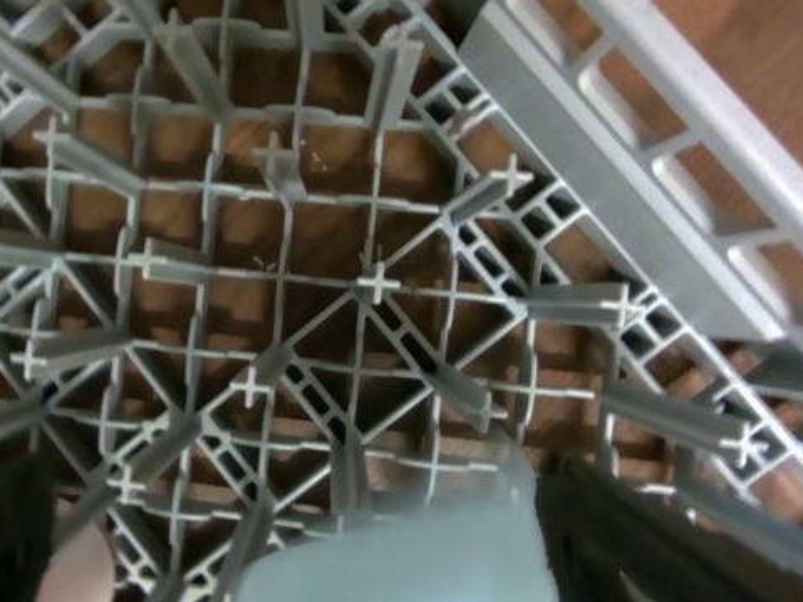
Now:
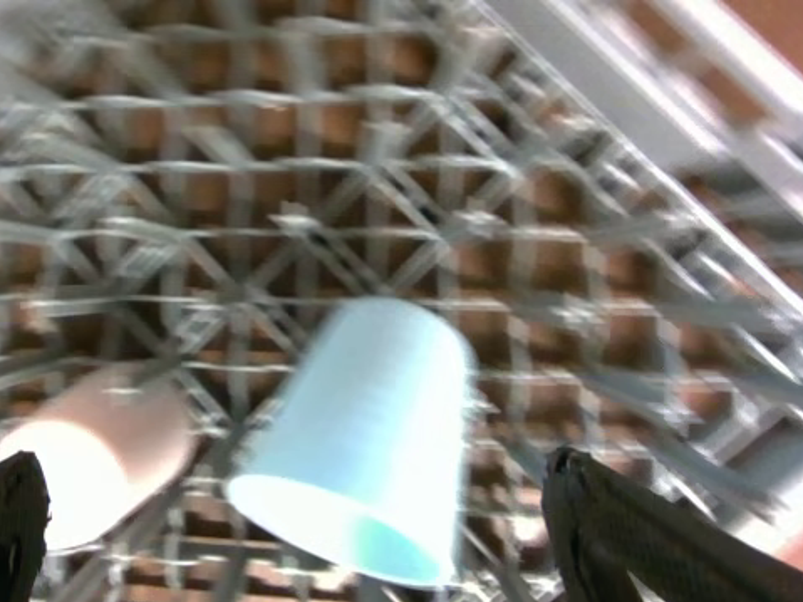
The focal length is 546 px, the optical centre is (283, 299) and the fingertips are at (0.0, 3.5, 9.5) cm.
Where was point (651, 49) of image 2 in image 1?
[708, 211]
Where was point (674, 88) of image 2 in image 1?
[733, 259]
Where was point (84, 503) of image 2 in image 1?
out of view
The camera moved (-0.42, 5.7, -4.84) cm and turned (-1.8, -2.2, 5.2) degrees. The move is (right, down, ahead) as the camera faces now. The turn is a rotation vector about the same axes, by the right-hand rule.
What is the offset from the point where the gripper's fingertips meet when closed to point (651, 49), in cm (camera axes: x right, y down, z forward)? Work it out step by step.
Match in image 1: (708, 211)
Lens distortion: small
Corrected for the turn = (708, 211) rotated by (1.8, 2.2, -5.2) degrees = (735, 150)
Parallax in y = 150 - 49 = 101 px
Pixels from centre = 150 - 299 = -149 px
Depth = (focal length * move down - pixels from centre * move ahead) / parallax = (546 * 5.7 - (-149) * (-4.84)) / 101 = (3112.2 - 721.16) / 101 = 2391.04 / 101 = 23.7 cm
Right of the camera ≈ 16.2 cm
Down from the camera ≈ -11.0 cm
From the fingertips = (right, down, depth) - fingertips = (16.2, -11.0, 23.7) - (0.0, 3.5, 9.5) = (16.2, -14.5, 14.2) cm
Would closing now pinch that exact spot? no
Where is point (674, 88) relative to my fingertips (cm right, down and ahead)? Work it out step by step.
Match in image 1: (733, 259)
Lens distortion: small
Corrected for the turn = (733, 259) rotated by (1.8, 2.2, -5.2) degrees = (765, 197)
Parallax in y = 197 - 88 = 109 px
Pixels from centre = 197 - 299 = -102 px
Depth = (focal length * move down - pixels from centre * move ahead) / parallax = (546 * 5.7 - (-102) * (-4.84)) / 109 = (3112.2 - 493.68) / 109 = 2618.52 / 109 = 24.0 cm
Right of the camera ≈ 17.4 cm
Down from the camera ≈ -9.4 cm
From the fingertips = (right, down, depth) - fingertips = (17.4, -9.4, 24.0) - (0.0, 3.5, 9.5) = (17.4, -12.9, 14.5) cm
Would closing now pinch that exact spot? no
